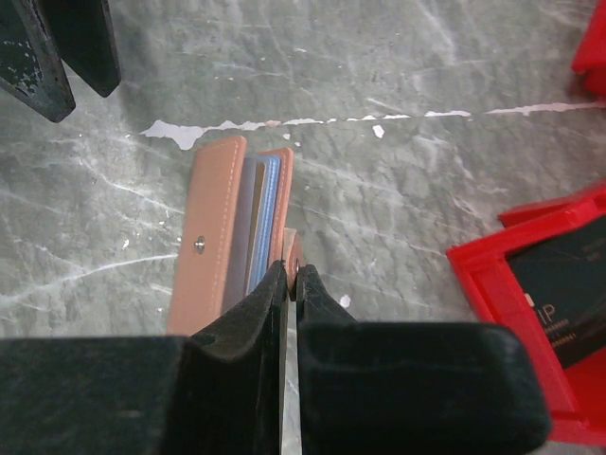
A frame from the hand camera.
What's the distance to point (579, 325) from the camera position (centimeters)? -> 23.1
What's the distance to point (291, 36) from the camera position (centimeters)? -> 24.5
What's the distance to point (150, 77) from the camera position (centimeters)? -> 23.8
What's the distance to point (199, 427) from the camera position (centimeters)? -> 3.5
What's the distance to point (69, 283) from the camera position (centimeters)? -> 22.7
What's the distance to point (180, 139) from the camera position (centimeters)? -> 23.7
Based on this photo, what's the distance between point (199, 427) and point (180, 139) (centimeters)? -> 22.7
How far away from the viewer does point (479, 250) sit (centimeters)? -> 20.0
